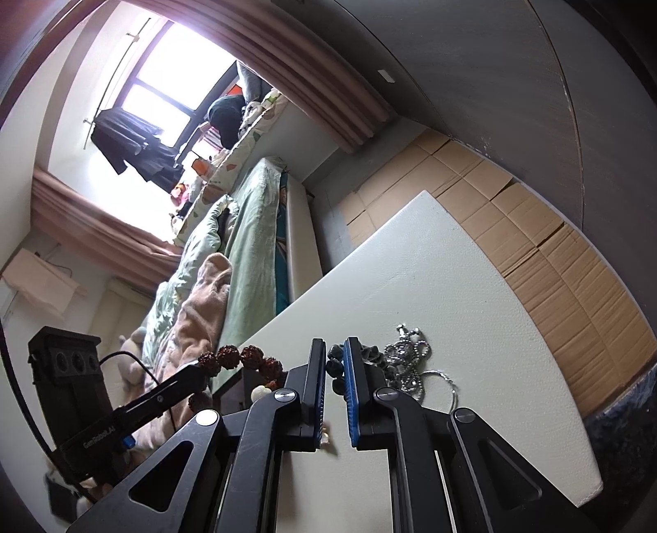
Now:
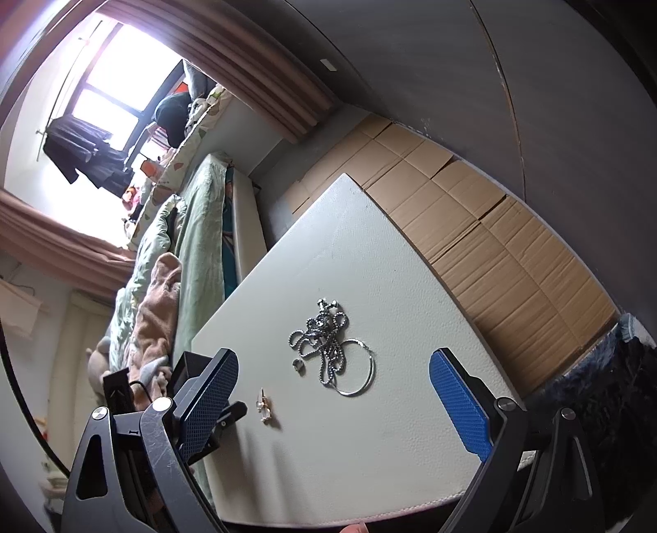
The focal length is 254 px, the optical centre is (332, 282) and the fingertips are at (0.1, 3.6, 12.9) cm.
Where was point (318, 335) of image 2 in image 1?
[396, 363]
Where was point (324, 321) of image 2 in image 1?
[404, 349]
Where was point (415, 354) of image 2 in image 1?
[501, 392]
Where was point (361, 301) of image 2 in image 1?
[446, 331]
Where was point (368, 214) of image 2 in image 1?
[454, 237]
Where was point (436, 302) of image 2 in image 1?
[527, 339]
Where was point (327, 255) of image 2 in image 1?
[407, 277]
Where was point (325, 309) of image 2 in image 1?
[406, 336]
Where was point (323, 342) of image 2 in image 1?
[400, 370]
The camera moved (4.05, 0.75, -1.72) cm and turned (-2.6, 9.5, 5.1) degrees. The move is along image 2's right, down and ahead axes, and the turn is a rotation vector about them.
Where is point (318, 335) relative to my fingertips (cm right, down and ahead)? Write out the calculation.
Same point in image 1: (396, 363)
Lens distortion: too large to triangulate
Estimated depth ≈ 24.5 cm
Right of the camera = (x - centre x) · depth / focal length = (318 - 332) · 24.5 / 254 = -1.4 cm
Down from the camera = (y - centre y) · depth / focal length = (335 - 282) · 24.5 / 254 = 5.1 cm
Offset = (right, down, depth) - fingertips = (-1.4, 5.1, 24.5) - (0.1, 3.6, 12.9) = (-1.5, 1.5, 11.6) cm
If I closed now, would that point be between the fingertips? no
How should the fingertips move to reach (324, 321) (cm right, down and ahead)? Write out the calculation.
Same point in image 1: (404, 349)
Lens distortion: too large to triangulate
Estimated depth ≈ 24.3 cm
Right of the camera = (x - centre x) · depth / focal length = (324 - 332) · 24.3 / 254 = -0.8 cm
Down from the camera = (y - centre y) · depth / focal length = (321 - 282) · 24.3 / 254 = 3.7 cm
Offset = (right, down, depth) - fingertips = (-0.8, 3.7, 24.3) - (0.1, 3.6, 12.9) = (-0.9, 0.1, 11.4) cm
If I closed now, would that point be between the fingertips? no
